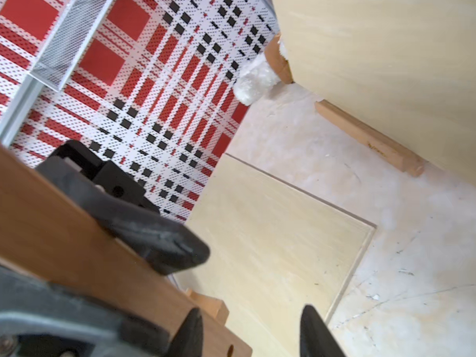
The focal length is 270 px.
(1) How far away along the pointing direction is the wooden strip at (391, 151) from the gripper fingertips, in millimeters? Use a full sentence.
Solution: Along the tool axis, the wooden strip at (391, 151) sits beyond the tool tip by 234 mm.
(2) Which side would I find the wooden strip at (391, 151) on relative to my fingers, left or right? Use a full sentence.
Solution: The wooden strip at (391, 151) is positioned to the gripper's right.
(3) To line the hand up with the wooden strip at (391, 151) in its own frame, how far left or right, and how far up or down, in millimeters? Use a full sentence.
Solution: The sideways and vertical offset from the gripper's axis to the wooden strip at (391, 151) is 172 mm right and 31 mm down.
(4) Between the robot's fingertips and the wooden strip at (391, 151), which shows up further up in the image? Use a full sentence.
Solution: The wooden strip at (391, 151) is further up in the image.
